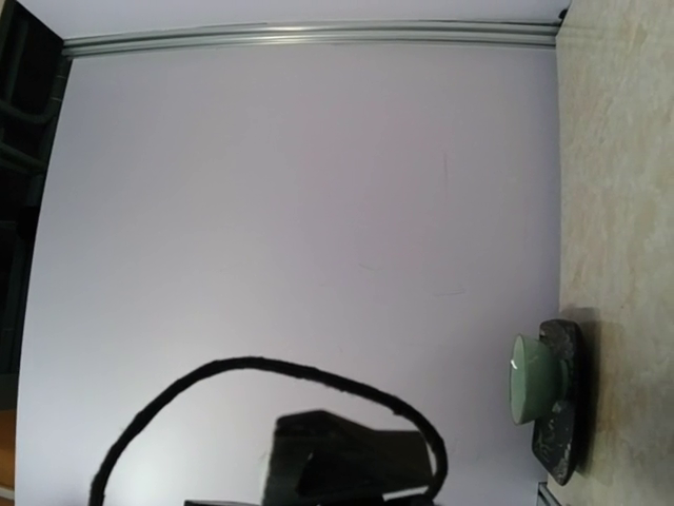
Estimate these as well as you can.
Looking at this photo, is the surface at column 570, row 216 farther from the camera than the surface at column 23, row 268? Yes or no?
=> No
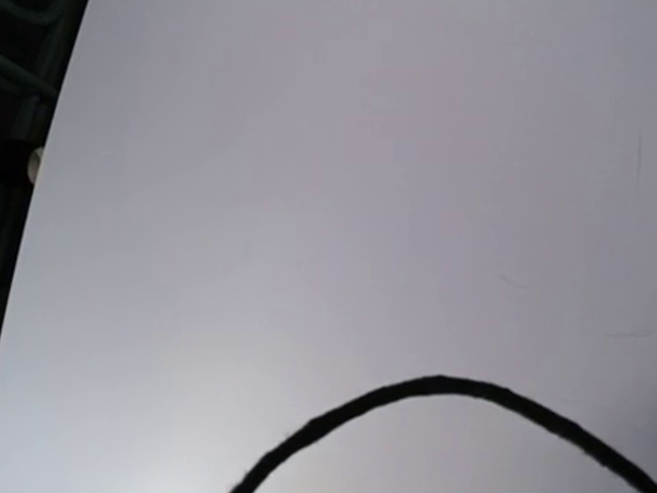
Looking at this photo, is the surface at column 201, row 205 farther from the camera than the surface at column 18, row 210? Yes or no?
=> No
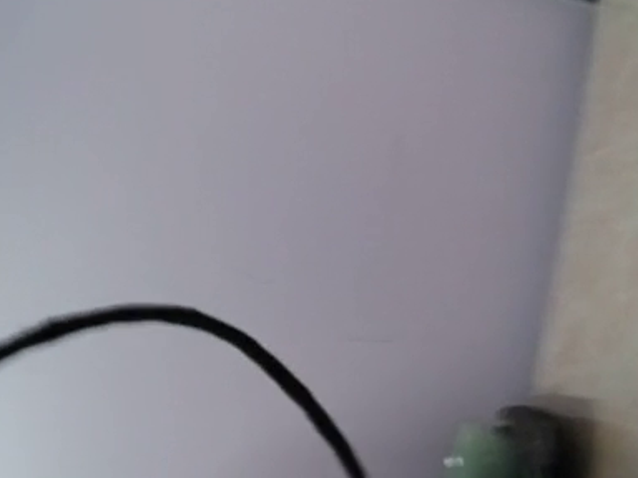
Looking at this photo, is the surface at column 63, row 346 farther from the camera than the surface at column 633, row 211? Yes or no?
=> Yes
